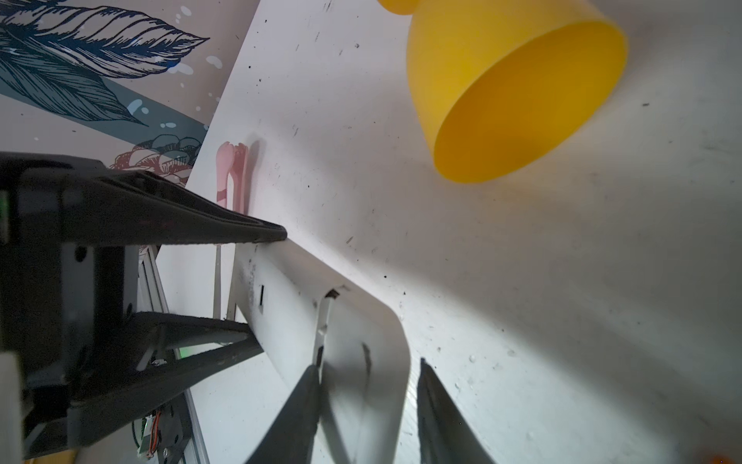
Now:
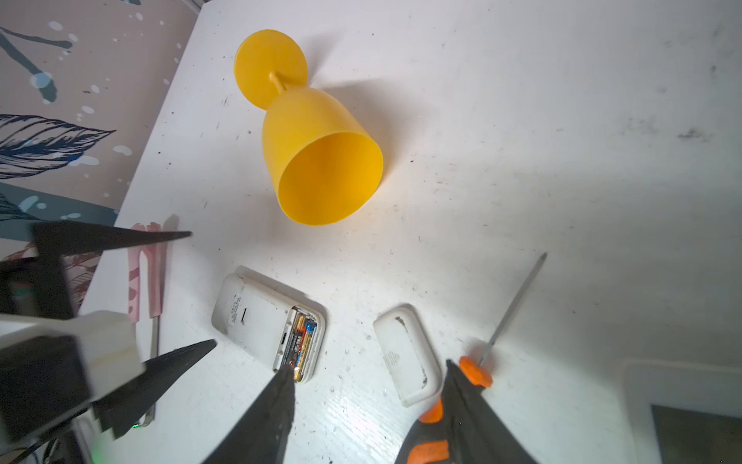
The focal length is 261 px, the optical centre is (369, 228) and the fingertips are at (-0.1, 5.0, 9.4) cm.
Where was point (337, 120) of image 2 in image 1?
[571, 3]
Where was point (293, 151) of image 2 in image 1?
[489, 61]
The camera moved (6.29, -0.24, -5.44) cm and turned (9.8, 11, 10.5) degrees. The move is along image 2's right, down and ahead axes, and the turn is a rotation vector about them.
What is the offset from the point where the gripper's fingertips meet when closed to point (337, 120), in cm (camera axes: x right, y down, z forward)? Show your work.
Same point in image 1: (571, 3)
Lens distortion: small
Corrected for the turn = (571, 3) rotated by (-9.8, -11, -10.5) degrees = (453, 67)
Disparity in x = 453 - 337 = 116 px
Pixels from centre = 453 - 369 = 84 px
Depth = (focal length * move right - pixels from centre * move ahead) / disparity = (261 * 6.29 - 84 * (-5.44)) / 116 = (1641.69 - (-456.96)) / 116 = 2098.65 / 116 = 18.1 cm
Right of the camera ≈ -2.2 cm
Down from the camera ≈ -7.0 cm
From the fingertips = (right, down, depth) - fingertips = (-2.2, -7.0, 18.1) - (-0.1, 5.0, 9.4) = (-2.1, -12.0, 8.7) cm
Is that point where the fingertips would close? no
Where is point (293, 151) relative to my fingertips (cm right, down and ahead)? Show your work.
Same point in image 1: (489, 61)
Lens distortion: small
Corrected for the turn = (489, 61) rotated by (-9.8, -11, -10.5) degrees = (402, 113)
Disparity in x = 402 - 293 = 109 px
Pixels from centre = 402 - 369 = 33 px
Depth = (focal length * move right - pixels from centre * move ahead) / disparity = (261 * 6.29 - 33 * (-5.44)) / 109 = (1641.69 - (-179.52)) / 109 = 1821.21 / 109 = 16.7 cm
Right of the camera ≈ -4.9 cm
Down from the camera ≈ -4.6 cm
From the fingertips = (right, down, depth) - fingertips = (-4.9, -4.6, 16.7) - (-0.1, 5.0, 9.4) = (-4.8, -9.6, 7.3) cm
Is that point where the fingertips would close? no
